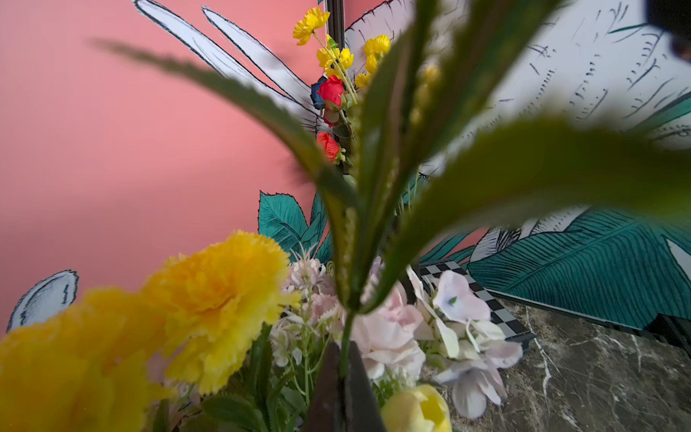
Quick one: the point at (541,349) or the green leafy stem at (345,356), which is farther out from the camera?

the point at (541,349)

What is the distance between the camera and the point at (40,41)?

24.3 centimetres

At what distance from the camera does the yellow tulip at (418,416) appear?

11.5 centimetres

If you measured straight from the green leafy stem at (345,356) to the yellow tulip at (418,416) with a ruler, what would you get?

5.9 centimetres

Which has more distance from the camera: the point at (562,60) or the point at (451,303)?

the point at (562,60)

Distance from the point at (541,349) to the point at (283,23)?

78.1 centimetres

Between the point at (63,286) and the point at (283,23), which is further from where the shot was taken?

the point at (283,23)

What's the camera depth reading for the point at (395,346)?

13.8 centimetres

